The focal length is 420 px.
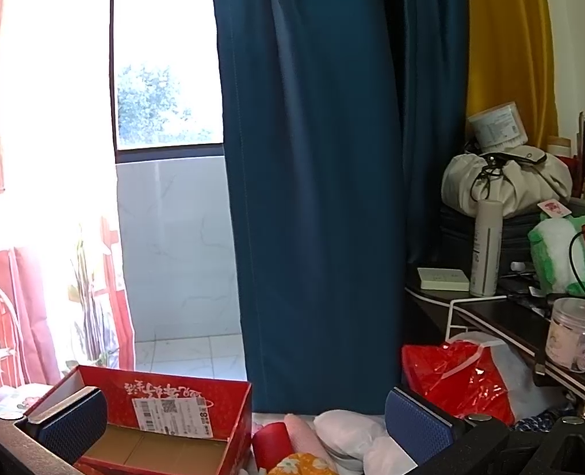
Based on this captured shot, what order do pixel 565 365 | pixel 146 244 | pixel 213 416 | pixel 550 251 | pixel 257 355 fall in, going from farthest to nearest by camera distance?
pixel 146 244, pixel 257 355, pixel 213 416, pixel 550 251, pixel 565 365

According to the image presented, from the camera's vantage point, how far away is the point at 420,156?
809 mm

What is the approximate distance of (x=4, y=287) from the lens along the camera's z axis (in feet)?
2.57

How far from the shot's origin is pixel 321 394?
30.18 inches

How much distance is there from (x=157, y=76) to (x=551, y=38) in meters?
2.03

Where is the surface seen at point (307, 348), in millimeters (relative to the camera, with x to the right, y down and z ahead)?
(28, 197, 749)

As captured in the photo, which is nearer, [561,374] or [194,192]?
[561,374]

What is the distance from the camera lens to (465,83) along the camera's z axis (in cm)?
81.6

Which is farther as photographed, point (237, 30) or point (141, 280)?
point (141, 280)

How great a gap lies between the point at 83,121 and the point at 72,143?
0.09 metres

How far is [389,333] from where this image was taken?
0.72 metres

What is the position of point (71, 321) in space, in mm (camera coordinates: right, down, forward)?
(-599, 218, 1040)

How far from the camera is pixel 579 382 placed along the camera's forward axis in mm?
386

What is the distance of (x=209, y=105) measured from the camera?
232.9 centimetres

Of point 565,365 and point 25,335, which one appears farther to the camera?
point 25,335

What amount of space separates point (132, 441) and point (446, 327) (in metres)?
0.56

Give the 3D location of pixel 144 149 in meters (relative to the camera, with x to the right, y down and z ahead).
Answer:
(-0.812, -0.510, 2.268)

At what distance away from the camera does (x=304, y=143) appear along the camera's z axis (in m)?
0.66

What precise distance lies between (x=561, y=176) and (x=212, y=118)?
1.98 meters

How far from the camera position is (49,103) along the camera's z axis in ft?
3.06

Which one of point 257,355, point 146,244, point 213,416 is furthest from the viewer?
point 146,244

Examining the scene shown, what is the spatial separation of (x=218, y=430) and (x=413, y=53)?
2.380 ft

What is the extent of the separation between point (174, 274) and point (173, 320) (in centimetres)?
27.3
